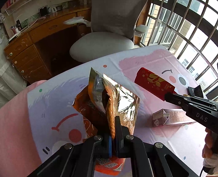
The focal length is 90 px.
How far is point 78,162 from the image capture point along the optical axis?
0.048 meters

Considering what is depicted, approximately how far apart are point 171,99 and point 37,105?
35.8 centimetres

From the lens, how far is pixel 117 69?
303mm

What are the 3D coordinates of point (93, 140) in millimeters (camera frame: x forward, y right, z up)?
(73, -14, -45)

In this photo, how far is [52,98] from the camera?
0.795ft

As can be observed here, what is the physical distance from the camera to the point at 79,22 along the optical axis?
0.703 m

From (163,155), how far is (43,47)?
1.221 meters

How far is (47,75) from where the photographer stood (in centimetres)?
112.7

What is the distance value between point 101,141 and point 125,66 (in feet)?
0.910

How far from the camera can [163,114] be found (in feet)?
0.583

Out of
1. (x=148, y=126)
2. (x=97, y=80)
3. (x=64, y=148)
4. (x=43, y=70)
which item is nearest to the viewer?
(x=64, y=148)

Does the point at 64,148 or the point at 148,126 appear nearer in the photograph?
the point at 64,148

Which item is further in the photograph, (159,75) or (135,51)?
(135,51)

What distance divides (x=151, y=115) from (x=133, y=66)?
17.7 centimetres

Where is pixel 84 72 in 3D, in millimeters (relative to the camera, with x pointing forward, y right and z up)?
(295, -77, 52)

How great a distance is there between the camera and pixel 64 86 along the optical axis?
0.265 metres

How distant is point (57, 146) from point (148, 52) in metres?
0.471

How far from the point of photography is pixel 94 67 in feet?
1.011

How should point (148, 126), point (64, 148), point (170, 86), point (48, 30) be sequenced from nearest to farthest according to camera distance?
point (64, 148)
point (170, 86)
point (148, 126)
point (48, 30)

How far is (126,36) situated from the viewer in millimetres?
812

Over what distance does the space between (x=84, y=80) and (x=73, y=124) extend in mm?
133

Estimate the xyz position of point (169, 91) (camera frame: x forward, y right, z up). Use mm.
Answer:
(173, 128, -4)

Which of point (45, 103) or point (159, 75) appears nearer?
point (45, 103)
